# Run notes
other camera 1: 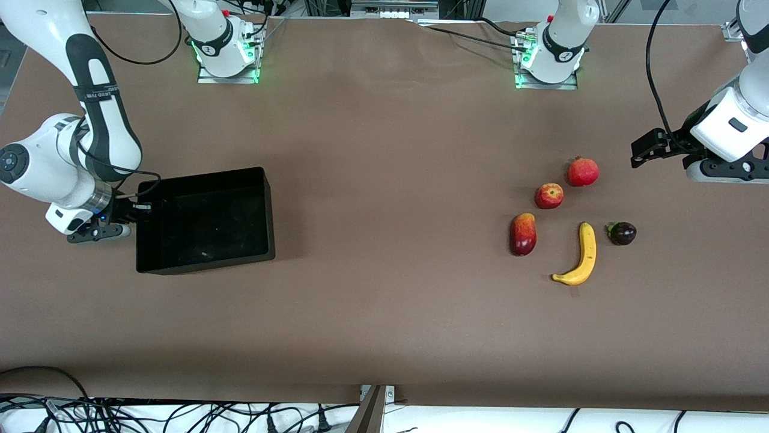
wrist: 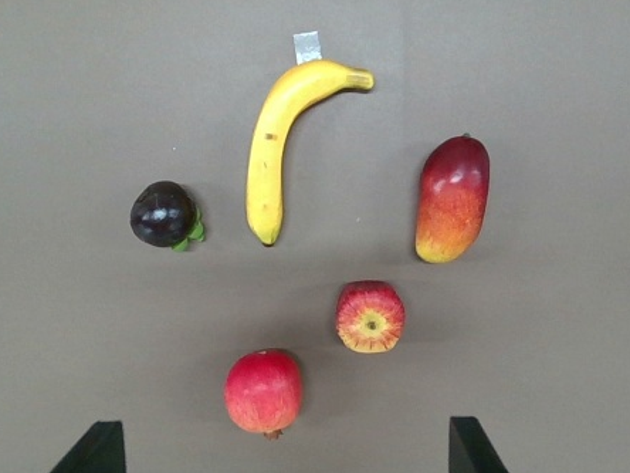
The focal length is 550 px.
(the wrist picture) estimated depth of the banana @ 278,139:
50.7 centimetres.
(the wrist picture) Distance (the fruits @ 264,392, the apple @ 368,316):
12.1 centimetres.
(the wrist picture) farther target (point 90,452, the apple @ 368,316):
The apple @ 368,316.
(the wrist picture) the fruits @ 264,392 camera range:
51.6 centimetres.
